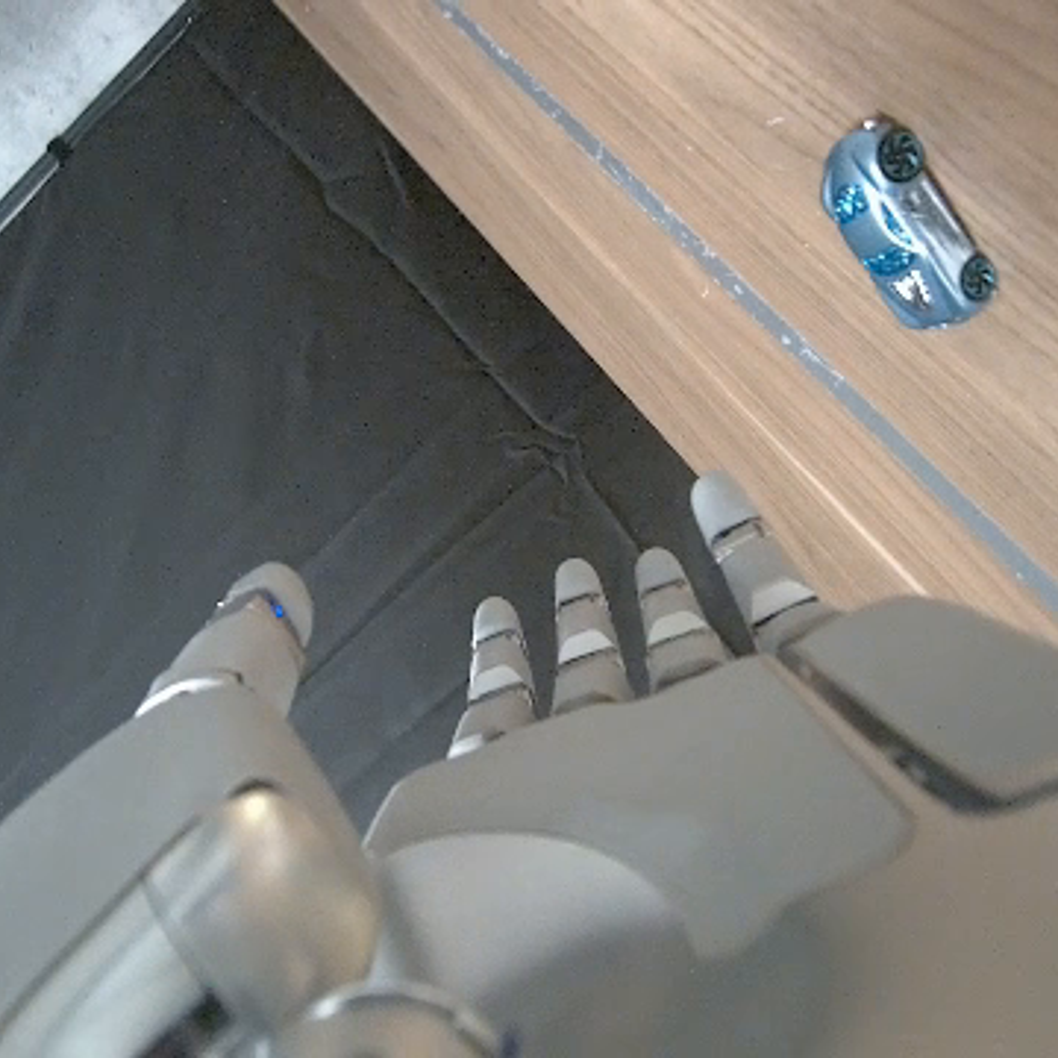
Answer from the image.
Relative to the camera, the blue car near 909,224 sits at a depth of 21.9 cm.
